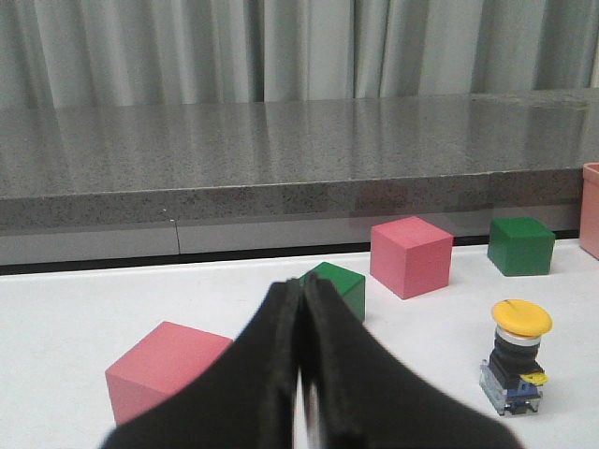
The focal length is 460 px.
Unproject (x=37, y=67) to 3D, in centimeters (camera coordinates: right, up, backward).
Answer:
(-61.4, 31.9, -108.4)

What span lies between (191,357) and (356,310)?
167 millimetres

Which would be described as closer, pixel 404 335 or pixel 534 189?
pixel 404 335

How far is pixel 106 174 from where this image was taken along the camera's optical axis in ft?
1.907

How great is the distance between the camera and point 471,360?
0.389m

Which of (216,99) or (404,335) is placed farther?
(216,99)

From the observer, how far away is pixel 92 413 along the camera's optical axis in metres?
0.347

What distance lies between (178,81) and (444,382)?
0.954 m

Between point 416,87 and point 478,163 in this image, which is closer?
point 478,163

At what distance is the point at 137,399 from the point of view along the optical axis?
0.981ft

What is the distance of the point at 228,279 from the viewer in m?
0.519

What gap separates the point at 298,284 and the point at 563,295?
0.447 meters

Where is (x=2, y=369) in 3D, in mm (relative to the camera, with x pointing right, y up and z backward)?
(-256, -142, -397)

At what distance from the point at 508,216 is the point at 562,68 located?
2.727 feet

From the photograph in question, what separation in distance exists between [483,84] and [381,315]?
0.951 metres

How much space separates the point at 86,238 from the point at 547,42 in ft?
3.751

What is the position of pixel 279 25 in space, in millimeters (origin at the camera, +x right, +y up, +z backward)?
(-49, 416, -1076)

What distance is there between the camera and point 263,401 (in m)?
0.065

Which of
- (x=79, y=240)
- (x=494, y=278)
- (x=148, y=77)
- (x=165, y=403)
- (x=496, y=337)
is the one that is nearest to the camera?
(x=165, y=403)

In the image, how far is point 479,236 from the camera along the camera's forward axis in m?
0.577

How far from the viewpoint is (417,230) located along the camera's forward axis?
48.8 centimetres

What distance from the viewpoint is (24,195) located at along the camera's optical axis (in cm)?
51.8

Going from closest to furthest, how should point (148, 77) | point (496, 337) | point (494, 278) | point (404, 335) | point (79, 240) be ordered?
1. point (496, 337)
2. point (404, 335)
3. point (494, 278)
4. point (79, 240)
5. point (148, 77)
